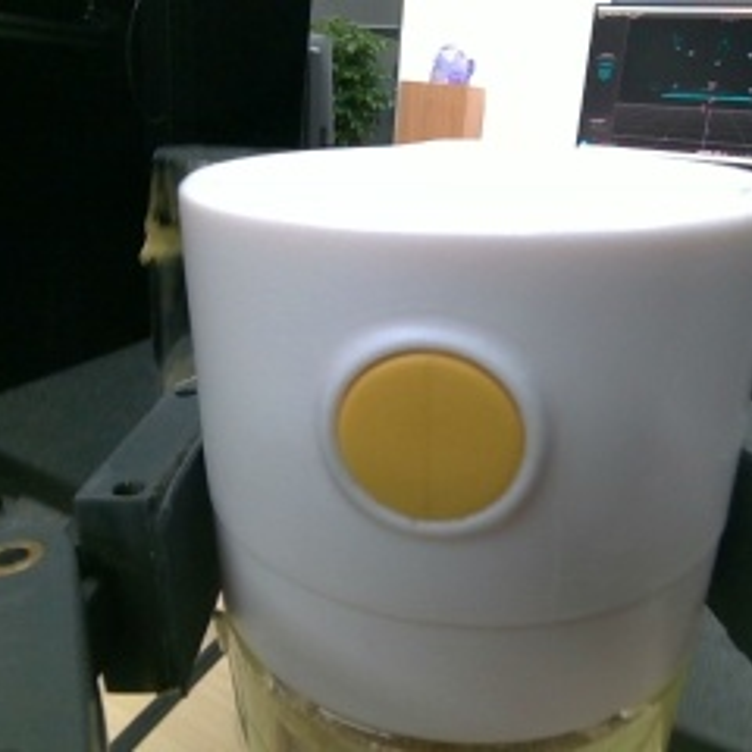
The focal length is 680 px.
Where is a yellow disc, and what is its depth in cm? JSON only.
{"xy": [430, 433], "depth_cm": 5.6}
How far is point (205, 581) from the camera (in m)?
0.081
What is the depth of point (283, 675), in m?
0.073
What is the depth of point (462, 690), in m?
0.065
